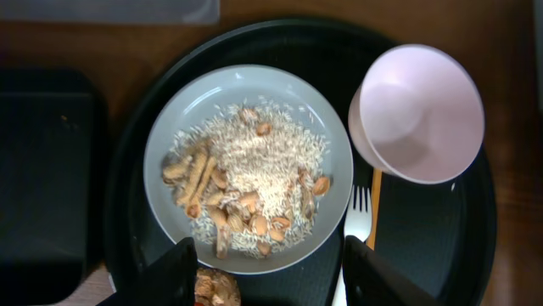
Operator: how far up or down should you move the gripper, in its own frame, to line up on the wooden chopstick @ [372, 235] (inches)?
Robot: 4.6 inches down
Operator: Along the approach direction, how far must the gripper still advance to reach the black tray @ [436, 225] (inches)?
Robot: About 5.7 inches
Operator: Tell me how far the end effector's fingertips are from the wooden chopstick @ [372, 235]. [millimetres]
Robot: About 202 millimetres
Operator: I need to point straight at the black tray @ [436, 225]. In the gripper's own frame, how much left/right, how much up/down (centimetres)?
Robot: 16.7 centimetres right, then 11.5 centimetres down
